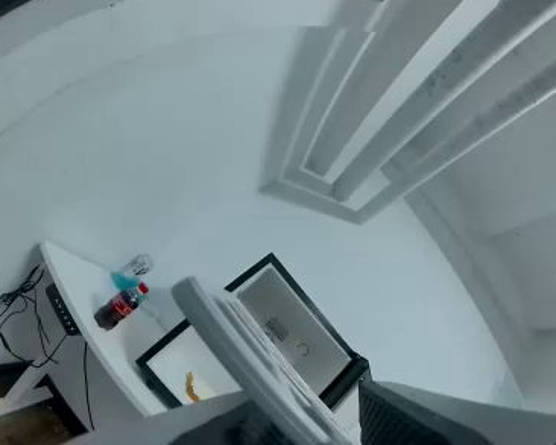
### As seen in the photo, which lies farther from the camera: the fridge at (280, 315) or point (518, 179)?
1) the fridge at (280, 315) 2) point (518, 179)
2

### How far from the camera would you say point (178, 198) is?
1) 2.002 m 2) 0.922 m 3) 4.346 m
2

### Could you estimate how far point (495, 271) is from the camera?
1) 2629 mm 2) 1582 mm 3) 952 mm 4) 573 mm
2

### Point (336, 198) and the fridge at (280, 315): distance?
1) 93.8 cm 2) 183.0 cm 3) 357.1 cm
1

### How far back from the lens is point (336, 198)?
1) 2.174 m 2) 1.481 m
2

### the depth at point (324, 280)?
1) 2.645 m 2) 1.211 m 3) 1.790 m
2

